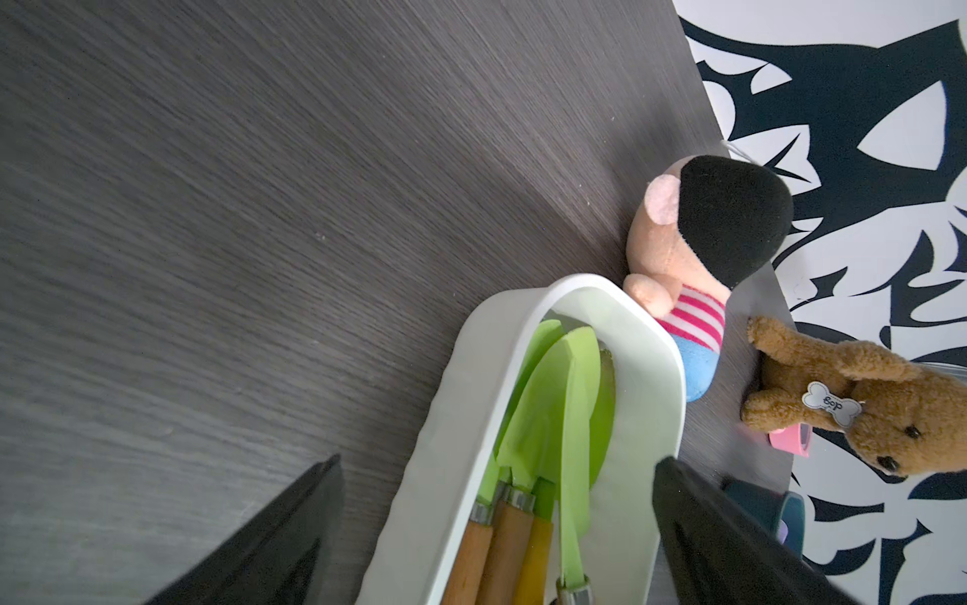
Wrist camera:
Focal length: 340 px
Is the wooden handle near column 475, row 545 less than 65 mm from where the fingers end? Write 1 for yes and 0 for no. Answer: 0
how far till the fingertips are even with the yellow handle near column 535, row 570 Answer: 33 mm
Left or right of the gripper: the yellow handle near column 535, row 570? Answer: right
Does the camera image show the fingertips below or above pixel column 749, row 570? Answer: above
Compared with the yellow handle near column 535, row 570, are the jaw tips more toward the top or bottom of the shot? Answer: top
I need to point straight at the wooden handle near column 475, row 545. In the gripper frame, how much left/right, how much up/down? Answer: left: 8 mm; down: 88 mm
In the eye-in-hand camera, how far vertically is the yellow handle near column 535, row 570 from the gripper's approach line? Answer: down: 114 mm
